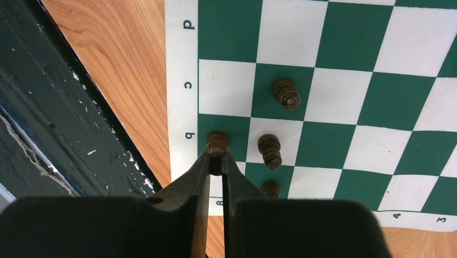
Work out how far the brown pawn @ (x=286, y=94) is from the board @ (x=364, y=52). Roughly is fine. Spell it out. -> six centimetres
